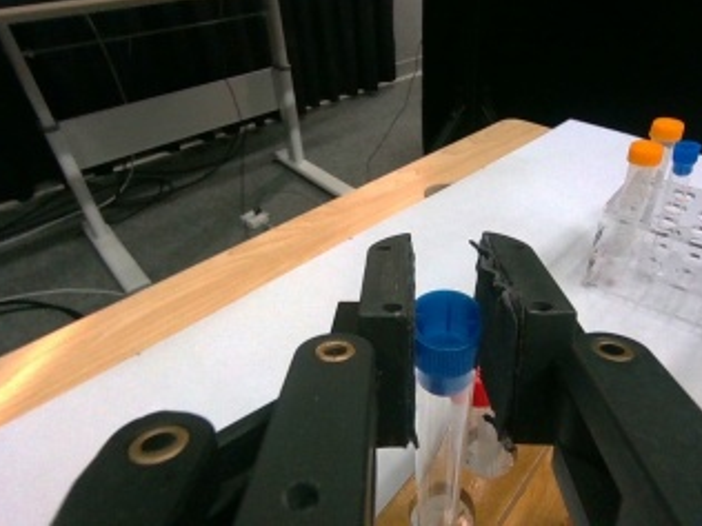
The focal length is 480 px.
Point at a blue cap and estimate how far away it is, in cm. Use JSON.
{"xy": [447, 309], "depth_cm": 9.5}
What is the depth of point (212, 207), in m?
1.732
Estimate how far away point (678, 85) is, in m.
0.962
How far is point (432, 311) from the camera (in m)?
0.095
